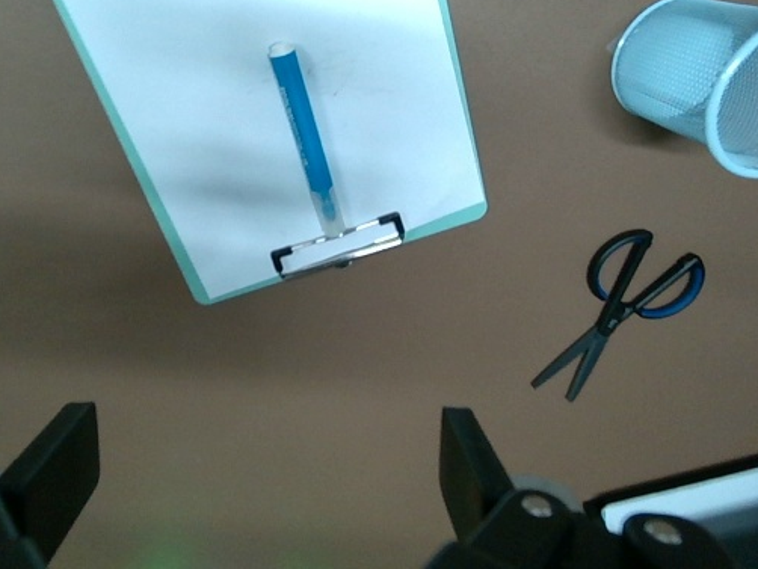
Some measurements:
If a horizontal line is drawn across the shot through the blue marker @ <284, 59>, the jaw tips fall below it.
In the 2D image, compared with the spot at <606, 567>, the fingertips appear higher.
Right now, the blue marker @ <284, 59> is 244 millimetres from the gripper tips.
